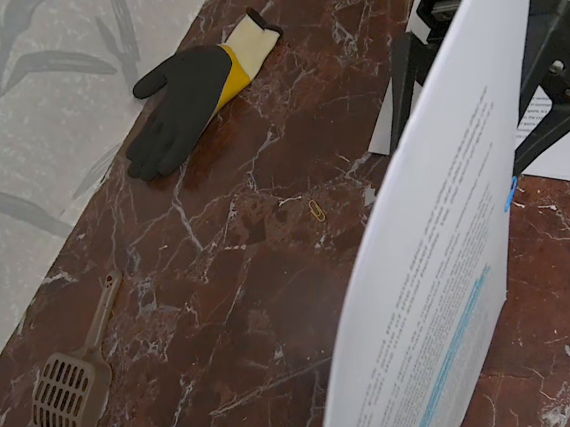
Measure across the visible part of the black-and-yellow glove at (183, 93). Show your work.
Real span ≈ 23.9 cm
Opposite edges: (128, 159), (254, 10)
Span in the image = √((254 - 128)² + (159 - 10)²) = 195 px
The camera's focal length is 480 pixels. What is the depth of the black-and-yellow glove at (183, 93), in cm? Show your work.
Depth = focal length × real span / span in the image = 480 × 23.9 / 195 = 58.8 cm
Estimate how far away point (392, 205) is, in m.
0.086
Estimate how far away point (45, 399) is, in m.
0.540
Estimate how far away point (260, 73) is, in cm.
59.5
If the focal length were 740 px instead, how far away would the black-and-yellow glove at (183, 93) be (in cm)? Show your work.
Depth = focal length × real span / span in the image = 740 × 23.9 / 195 = 90.7 cm
